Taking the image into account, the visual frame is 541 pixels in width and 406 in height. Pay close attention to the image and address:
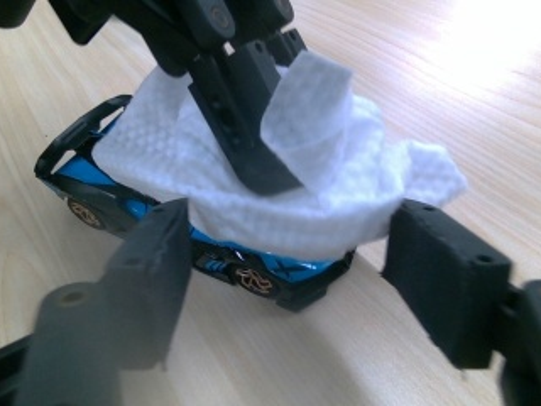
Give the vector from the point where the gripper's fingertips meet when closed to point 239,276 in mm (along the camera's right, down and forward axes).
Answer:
(-18, 24, 40)

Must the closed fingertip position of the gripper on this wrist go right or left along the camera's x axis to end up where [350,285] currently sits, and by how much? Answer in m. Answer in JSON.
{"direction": "right", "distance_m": 0.030}

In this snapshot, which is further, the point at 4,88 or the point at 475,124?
the point at 4,88

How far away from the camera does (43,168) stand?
0.166 m

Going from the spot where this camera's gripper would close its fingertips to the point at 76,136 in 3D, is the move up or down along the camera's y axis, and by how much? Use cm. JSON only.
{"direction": "up", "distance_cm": 4.1}

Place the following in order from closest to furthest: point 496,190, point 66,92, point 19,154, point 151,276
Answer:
point 151,276 → point 496,190 → point 19,154 → point 66,92

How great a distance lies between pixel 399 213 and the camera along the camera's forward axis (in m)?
0.090

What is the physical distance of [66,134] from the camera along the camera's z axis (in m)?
0.184

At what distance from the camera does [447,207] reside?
188 millimetres

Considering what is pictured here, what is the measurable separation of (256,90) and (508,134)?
0.204m

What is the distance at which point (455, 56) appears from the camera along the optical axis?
28.5 cm

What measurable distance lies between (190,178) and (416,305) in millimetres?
63

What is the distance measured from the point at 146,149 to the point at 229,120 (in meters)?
0.030

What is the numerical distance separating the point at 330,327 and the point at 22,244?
0.154 meters

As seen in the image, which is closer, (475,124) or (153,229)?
(153,229)

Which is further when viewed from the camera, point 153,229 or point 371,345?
point 371,345

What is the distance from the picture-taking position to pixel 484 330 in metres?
0.071

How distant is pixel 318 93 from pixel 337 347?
0.343 feet

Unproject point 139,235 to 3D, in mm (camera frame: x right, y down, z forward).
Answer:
(-28, 7, 77)

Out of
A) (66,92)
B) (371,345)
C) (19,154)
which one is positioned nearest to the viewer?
(371,345)

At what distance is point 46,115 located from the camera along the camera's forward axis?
25.0cm

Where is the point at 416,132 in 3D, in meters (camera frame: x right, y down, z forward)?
(0.089, -0.043, 0.226)

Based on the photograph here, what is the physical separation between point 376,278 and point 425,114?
0.421ft

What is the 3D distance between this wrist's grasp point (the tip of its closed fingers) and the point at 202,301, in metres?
0.066

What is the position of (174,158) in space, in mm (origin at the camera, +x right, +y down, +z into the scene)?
(-25, -12, 97)

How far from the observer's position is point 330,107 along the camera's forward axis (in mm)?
78

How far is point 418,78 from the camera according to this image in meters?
0.265
